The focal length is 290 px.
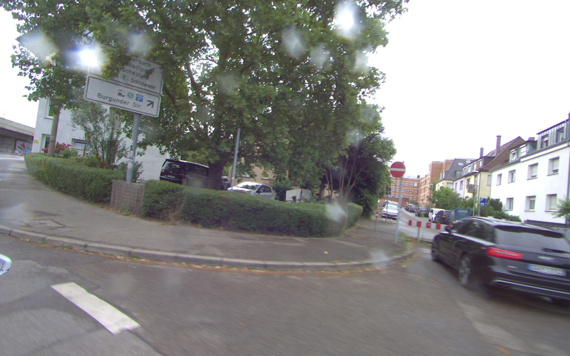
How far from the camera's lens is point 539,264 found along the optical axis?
16.5 ft

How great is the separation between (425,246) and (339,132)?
6.37 meters

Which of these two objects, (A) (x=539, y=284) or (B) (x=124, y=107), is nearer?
(A) (x=539, y=284)

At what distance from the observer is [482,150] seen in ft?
180

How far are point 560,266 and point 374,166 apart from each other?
19.7 metres

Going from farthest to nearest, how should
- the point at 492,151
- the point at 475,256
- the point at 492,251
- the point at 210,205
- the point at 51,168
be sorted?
the point at 492,151, the point at 51,168, the point at 210,205, the point at 475,256, the point at 492,251

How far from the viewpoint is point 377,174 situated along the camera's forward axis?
24299 mm

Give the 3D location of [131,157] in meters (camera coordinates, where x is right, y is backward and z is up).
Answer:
(-11.87, -22.52, 2.09)

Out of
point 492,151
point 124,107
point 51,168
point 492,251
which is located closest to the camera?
point 492,251

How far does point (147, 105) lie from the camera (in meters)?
9.32

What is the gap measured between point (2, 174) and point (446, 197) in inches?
2184

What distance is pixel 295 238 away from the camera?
874 cm

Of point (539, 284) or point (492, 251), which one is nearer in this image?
point (539, 284)

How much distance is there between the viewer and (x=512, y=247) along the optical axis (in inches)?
205

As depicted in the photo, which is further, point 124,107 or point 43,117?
point 43,117

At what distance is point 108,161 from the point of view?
15.0 m

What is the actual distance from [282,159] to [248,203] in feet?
10.7

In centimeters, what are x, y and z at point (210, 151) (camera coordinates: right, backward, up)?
(-229, -882, 99)

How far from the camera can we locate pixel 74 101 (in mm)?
10252

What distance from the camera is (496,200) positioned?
3414 cm

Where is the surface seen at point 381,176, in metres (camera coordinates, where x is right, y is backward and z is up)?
(8.17, -25.24, 0.74)

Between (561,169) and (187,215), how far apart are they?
97.6ft

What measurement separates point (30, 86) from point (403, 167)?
1337cm
